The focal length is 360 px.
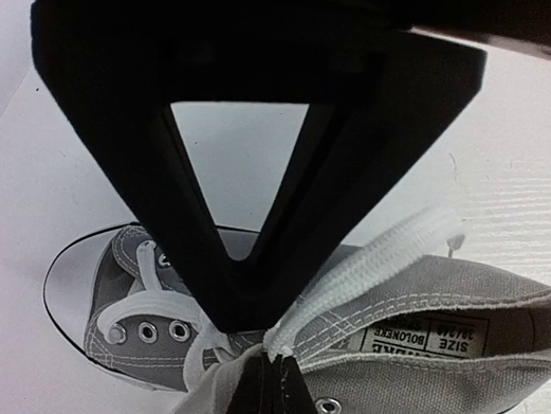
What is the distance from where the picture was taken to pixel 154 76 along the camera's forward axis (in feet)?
0.125

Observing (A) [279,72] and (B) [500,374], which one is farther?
(B) [500,374]

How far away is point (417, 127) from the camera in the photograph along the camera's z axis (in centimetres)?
5.3

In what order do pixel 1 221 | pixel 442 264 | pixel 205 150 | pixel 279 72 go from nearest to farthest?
1. pixel 279 72
2. pixel 442 264
3. pixel 205 150
4. pixel 1 221

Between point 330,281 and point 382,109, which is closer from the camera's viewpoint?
point 382,109

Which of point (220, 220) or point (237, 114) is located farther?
point (237, 114)

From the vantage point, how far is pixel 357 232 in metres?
0.175

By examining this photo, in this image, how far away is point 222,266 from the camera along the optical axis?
72mm

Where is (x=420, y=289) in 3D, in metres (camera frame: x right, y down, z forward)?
(0.044, 0.025, 0.101)

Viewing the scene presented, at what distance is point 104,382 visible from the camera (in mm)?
182

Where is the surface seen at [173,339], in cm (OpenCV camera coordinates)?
(-4.1, 5.5, 13.8)

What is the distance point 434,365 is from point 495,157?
0.406ft

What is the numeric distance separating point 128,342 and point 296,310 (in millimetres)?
86

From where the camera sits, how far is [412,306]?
0.324 feet

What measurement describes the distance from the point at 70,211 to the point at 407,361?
26.1 centimetres

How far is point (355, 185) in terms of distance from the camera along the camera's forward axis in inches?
2.46

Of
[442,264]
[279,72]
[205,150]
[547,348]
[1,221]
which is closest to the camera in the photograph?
[279,72]

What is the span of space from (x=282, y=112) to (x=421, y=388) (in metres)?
0.178

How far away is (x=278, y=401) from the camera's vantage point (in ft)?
0.235

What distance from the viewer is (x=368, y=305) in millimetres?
103

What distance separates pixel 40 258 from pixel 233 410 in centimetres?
25.3

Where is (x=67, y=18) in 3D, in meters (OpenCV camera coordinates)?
(-0.023, -0.020, 0.031)
